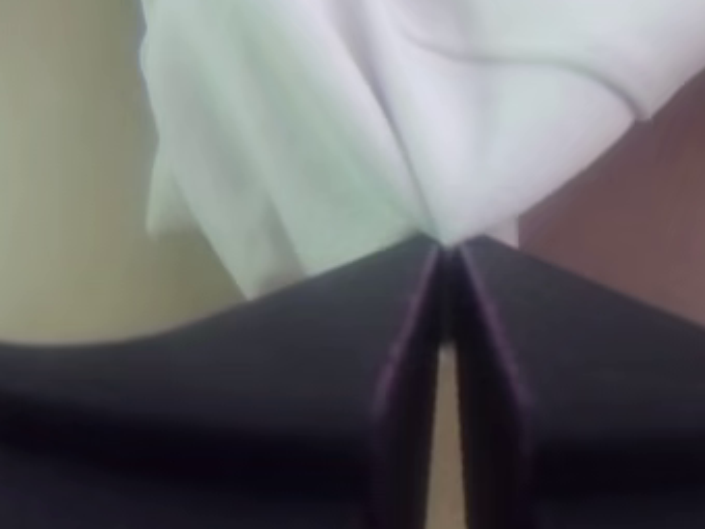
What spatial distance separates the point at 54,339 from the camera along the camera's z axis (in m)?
0.280

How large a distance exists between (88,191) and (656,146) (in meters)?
0.211

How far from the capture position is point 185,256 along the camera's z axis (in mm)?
256

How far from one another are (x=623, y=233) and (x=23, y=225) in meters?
0.238

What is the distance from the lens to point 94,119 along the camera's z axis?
27.4 centimetres

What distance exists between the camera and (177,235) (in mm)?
257

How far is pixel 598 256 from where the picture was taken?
0.669 ft

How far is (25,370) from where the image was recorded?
4.6 cm

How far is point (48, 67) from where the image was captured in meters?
0.285

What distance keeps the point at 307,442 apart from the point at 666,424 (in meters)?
0.021

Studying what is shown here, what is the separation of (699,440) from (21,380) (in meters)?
0.042

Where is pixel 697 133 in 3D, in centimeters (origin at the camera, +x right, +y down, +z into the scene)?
(10.2, -3.5, 19.2)

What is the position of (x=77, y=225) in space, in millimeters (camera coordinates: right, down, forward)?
(-111, -11, 276)

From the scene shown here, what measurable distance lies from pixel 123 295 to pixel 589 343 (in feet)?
0.773

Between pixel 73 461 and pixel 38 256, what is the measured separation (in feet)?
0.869

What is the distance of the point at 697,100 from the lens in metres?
0.192

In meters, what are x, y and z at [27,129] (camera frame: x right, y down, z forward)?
(-0.144, -0.050, 0.288)

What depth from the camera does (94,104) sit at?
0.899 ft
